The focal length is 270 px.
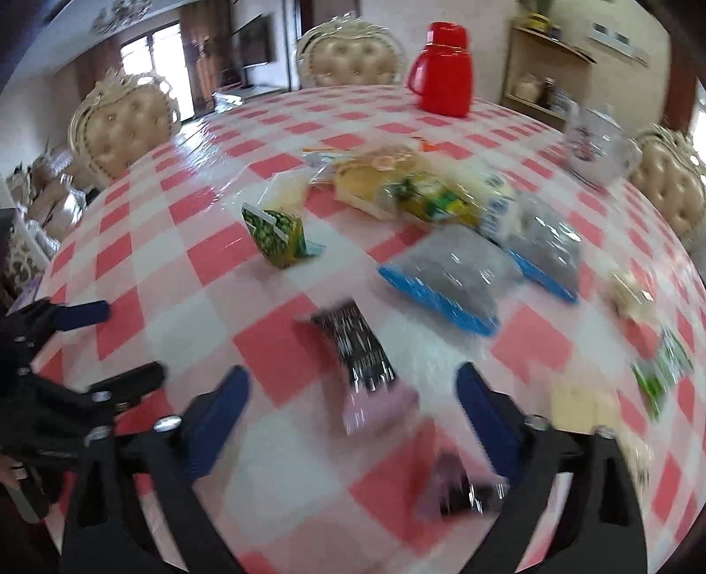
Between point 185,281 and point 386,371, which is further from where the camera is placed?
point 185,281

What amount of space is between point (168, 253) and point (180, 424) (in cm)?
20.0

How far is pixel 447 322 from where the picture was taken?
16.4cm

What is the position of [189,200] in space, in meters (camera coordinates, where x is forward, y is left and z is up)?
(0.265, 0.193, 0.109)

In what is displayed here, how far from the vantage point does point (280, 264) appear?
187 millimetres

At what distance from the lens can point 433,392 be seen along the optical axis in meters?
0.136

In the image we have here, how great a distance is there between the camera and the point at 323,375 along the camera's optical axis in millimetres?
144

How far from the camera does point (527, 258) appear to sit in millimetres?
173

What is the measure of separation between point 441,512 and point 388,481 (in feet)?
0.103

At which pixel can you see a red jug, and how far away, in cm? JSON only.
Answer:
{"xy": [444, 71], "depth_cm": 40.4}

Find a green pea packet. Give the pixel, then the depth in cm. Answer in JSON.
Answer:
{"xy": [276, 234], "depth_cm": 16.9}

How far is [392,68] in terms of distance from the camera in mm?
977

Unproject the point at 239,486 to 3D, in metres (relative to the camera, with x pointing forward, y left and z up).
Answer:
(0.103, 0.057, -0.097)

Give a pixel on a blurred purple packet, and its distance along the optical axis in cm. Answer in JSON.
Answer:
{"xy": [459, 486], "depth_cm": 8.7}

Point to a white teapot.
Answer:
(596,146)

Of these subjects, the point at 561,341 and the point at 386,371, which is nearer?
the point at 386,371

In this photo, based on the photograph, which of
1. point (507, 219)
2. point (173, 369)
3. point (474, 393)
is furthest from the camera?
point (507, 219)

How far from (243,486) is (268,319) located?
10.2 centimetres

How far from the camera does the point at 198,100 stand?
320.1cm

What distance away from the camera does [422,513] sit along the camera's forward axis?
0.090 metres

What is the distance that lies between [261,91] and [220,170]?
311.9 cm
